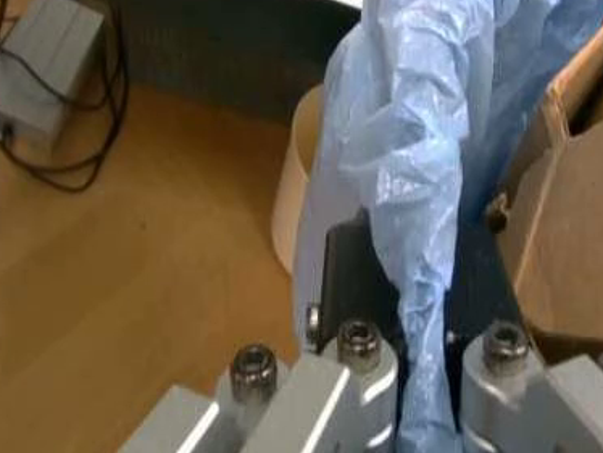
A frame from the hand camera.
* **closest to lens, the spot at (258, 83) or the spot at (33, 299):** The spot at (33, 299).
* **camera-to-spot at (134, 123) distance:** 1083 millimetres.
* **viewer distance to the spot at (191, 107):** 1136 millimetres.
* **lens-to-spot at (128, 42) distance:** 1096 millimetres.
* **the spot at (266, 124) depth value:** 1177 millimetres.
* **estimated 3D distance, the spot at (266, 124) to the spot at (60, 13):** 432 millimetres.
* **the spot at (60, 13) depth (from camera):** 1068 millimetres.
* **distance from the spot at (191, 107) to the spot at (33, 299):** 417 millimetres.
